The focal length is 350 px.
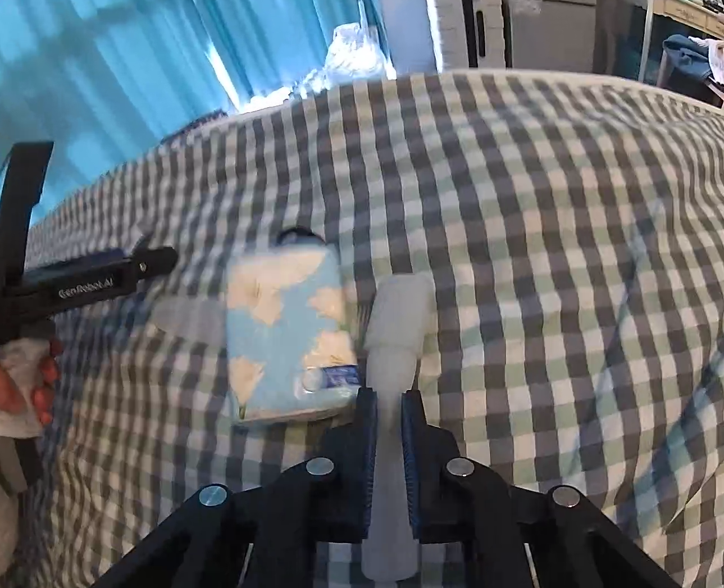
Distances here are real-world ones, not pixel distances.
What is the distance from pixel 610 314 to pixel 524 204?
0.069m

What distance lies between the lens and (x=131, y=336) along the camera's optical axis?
21.0cm

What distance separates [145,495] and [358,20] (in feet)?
6.377

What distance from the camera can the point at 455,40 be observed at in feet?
3.504

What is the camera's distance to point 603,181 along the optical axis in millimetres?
145

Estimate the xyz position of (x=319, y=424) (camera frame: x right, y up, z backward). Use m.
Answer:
(-0.019, -0.058, -0.146)

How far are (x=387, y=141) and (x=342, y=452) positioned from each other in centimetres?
17.7

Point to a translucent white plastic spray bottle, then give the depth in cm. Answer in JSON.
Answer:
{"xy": [397, 326], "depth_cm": 14.5}

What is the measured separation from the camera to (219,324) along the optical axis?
192 millimetres

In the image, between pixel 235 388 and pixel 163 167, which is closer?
pixel 235 388

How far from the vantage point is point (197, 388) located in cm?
17.4

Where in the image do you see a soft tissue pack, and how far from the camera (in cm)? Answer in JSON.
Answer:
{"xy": [290, 332], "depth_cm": 15.0}

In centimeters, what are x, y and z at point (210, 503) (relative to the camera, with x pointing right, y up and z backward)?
(-3.5, -4.6, -6.2)

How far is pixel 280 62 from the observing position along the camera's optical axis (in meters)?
1.598

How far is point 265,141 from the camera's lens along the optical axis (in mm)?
238

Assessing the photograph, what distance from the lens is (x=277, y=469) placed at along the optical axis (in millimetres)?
139

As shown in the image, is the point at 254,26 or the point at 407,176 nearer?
the point at 407,176

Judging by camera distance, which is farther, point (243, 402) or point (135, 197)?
point (135, 197)

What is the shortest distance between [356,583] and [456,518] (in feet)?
0.287
